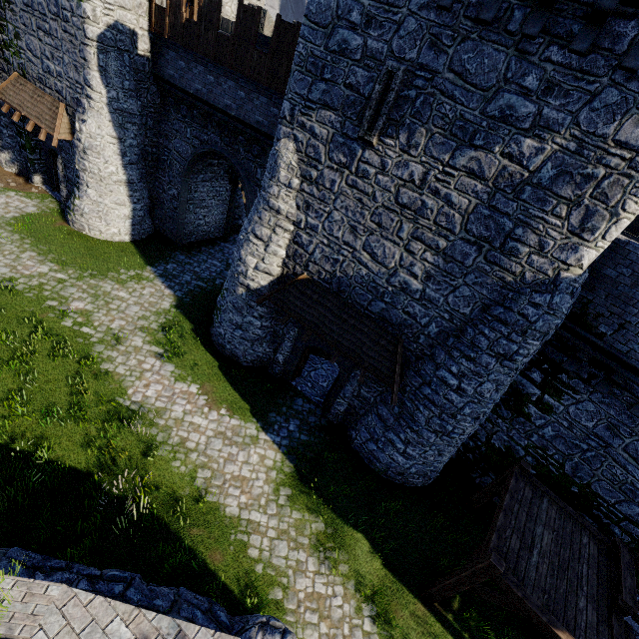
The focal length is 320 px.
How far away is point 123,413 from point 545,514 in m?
13.8

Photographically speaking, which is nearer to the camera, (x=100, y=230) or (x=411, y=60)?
(x=411, y=60)

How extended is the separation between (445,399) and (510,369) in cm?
207

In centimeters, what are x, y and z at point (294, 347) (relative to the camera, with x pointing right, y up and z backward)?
(-110, -123, -1379)

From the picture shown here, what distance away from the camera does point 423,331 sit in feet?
34.2

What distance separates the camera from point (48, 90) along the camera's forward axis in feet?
52.5

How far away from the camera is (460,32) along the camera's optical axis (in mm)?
7320

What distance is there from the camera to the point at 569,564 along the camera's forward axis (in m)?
8.51

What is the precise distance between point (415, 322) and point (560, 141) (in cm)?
573

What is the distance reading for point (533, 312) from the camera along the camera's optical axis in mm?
8391

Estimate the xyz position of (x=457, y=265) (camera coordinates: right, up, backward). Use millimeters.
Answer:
(3966, 1561, -9164)

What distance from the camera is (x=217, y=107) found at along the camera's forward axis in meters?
14.5

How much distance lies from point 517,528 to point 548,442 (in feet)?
12.4

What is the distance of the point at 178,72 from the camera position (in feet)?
49.2

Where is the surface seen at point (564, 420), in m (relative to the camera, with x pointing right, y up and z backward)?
(8.19, -3.38, -10.67)

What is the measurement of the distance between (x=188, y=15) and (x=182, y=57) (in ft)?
14.9

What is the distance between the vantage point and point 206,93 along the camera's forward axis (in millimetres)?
14633

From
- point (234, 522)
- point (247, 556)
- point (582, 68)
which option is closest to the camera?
point (582, 68)

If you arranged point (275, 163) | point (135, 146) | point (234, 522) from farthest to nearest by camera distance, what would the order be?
point (135, 146) > point (275, 163) > point (234, 522)

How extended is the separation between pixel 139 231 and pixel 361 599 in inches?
807

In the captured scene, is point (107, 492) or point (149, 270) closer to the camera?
point (107, 492)

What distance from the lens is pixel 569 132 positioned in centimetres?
700
